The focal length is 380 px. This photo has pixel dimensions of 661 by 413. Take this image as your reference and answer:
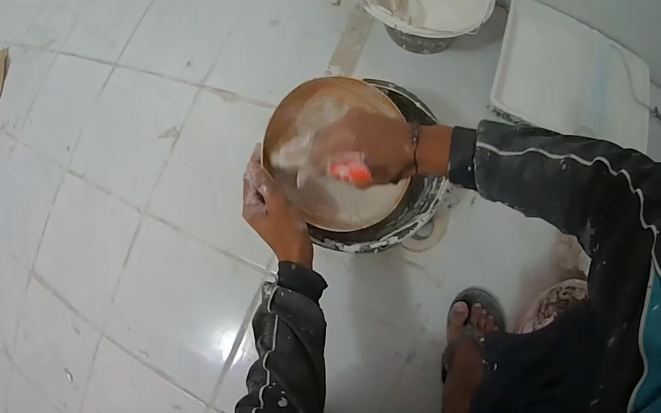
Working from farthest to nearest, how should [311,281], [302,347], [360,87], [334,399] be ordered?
[334,399], [360,87], [311,281], [302,347]

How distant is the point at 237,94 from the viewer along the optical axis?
740mm

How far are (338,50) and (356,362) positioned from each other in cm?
60.9

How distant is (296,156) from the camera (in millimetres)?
413

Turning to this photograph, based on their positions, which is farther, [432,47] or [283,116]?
[432,47]

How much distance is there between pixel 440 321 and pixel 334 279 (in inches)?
8.16

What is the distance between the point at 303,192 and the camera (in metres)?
0.530

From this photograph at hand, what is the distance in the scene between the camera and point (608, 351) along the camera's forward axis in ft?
0.570

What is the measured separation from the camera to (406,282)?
655mm

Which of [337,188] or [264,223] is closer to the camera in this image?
[264,223]

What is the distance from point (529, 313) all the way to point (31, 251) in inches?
44.92

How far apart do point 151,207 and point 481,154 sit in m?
0.654

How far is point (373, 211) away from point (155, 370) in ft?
1.820

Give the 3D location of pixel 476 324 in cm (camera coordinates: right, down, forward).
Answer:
(25.2, 20.1, 58.9)

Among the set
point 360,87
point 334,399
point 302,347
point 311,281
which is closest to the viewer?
point 302,347

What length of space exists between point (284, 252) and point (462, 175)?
223 millimetres

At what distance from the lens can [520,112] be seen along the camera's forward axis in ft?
2.076

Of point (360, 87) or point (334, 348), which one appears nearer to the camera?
point (360, 87)

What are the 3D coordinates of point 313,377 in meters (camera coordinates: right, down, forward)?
(-0.017, 0.192, 0.394)

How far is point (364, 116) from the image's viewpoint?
380 millimetres

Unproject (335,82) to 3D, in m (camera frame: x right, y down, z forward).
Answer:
(0.008, -0.171, 0.500)

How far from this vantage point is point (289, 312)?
0.408 m

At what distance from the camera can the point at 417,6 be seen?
26.99 inches
